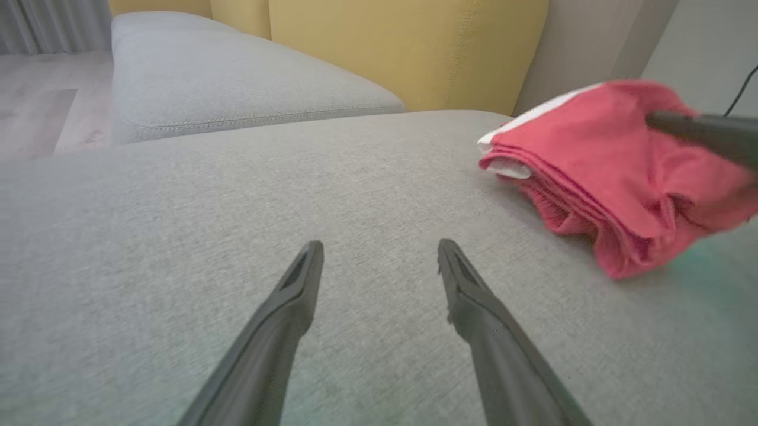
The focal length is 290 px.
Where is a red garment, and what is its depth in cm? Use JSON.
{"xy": [628, 187], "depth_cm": 18.4}
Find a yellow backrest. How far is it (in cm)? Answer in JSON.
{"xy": [443, 49], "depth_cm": 61.1}
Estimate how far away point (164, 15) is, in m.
1.507
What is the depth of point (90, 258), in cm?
13.5
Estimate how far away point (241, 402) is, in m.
0.055
